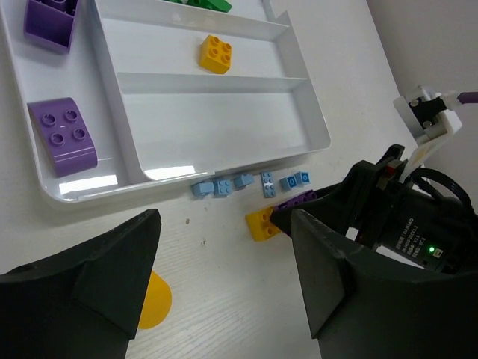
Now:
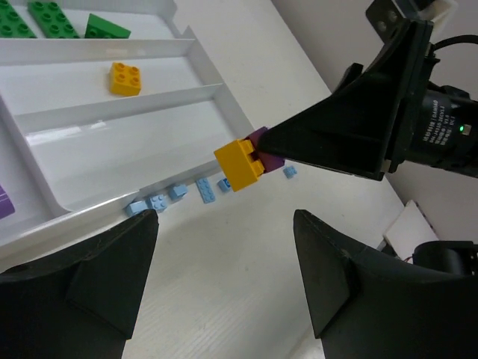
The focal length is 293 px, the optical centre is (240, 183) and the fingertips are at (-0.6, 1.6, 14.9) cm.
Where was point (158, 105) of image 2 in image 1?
[241, 88]
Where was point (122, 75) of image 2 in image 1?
[215, 50]
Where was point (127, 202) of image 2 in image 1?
[197, 180]
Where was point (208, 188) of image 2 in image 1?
[271, 183]
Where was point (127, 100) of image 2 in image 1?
[213, 77]
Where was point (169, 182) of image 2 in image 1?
[239, 169]
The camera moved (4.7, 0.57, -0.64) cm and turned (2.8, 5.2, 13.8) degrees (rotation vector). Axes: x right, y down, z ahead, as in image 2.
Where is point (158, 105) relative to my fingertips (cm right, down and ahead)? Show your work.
Same point in image 1: (241, 88)
Lens distortion: small
With the camera's turn undone = (241, 88) rotated by (-2.8, -5.2, -13.8) degrees = (194, 108)
Parallax in x = 194 - 158 = 36 px
Pixels from centre = 194 - 240 = -46 px
Depth = (focal length × move right - pixels from centre × move ahead) / parallax = (293 × 4.7 - (-46) × (-0.64)) / 36 = (1377.1 - 29.44) / 36 = 1347.66 / 36 = 37.4 cm
Right of the camera = (x - centre x) × depth / focal length = (158 - 240) × 37.4 / 293 = -10.5 cm
Down from the camera = (y - centre y) × depth / focal length = (105 - 183) × 37.4 / 293 = -10.0 cm
Offset = (right, down, depth) - fingertips = (-10.5, -10.0, 37.4) - (-0.6, 1.6, 14.9) = (-9.9, -11.6, 22.5) cm
Would closing now pinch that exact spot? no
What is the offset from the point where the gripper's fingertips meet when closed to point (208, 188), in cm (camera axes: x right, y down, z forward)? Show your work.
Same point in image 1: (271, 183)
Lens distortion: small
With the camera's turn undone = (271, 183) rotated by (-2.8, -5.2, -13.8) degrees = (245, 193)
Parallax in x = 245 - 208 = 37 px
Pixels from centre = 245 - 240 = 5 px
Depth = (focal length × move right - pixels from centre × move ahead) / parallax = (293 × 4.7 - 5 × (-0.64)) / 37 = (1377.1 - (-3.2)) / 37 = 1380.3 / 37 = 37.3 cm
Right of the camera = (x - centre x) × depth / focal length = (208 - 240) × 37.3 / 293 = -4.1 cm
Down from the camera = (y - centre y) × depth / focal length = (188 - 183) × 37.3 / 293 = 0.6 cm
Offset = (right, down, depth) - fingertips = (-4.1, 0.6, 37.3) - (-0.6, 1.6, 14.9) = (-3.5, -1.0, 22.4) cm
Would closing now pinch that exact spot? no
